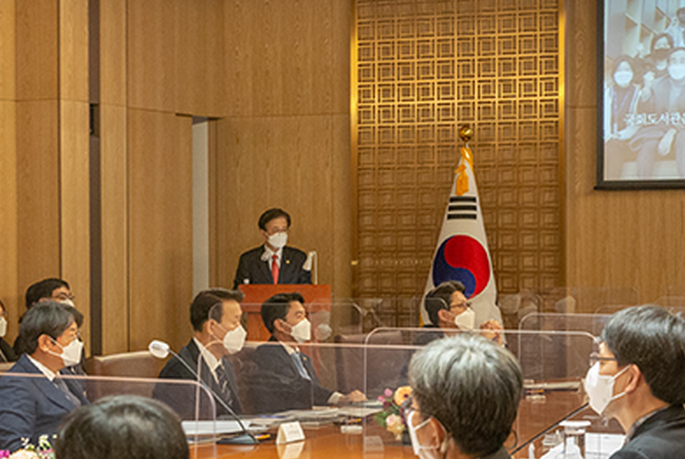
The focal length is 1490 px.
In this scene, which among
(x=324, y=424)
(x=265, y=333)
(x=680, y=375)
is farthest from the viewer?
(x=265, y=333)

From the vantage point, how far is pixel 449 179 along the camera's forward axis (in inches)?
444

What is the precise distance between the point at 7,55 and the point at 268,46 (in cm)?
248

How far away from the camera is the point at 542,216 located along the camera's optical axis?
11.1 m

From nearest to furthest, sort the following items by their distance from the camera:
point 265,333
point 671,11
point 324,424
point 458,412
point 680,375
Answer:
point 458,412, point 680,375, point 324,424, point 265,333, point 671,11

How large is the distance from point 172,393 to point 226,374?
2.46m

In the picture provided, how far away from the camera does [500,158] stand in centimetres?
1119

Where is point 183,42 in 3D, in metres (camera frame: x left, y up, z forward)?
(1.22, 1.43, 11.42)

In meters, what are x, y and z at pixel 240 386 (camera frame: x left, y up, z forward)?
(0.38, -0.58, 5.52)

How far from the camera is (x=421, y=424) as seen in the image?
9.49 ft

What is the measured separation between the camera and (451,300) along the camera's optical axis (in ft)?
29.6

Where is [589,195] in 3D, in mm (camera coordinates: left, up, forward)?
(-1787, 244, 11116)

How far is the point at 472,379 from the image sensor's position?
111 inches

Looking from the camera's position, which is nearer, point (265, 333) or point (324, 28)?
point (265, 333)

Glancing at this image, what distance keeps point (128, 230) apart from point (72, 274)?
89cm

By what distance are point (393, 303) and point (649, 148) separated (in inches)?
83.9

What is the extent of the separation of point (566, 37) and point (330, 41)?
5.92 feet

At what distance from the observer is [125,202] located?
10.7 m

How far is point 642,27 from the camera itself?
10930 millimetres

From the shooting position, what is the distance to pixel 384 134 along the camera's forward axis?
37.5 ft

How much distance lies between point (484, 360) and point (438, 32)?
8638mm

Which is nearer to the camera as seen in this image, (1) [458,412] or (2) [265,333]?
(1) [458,412]
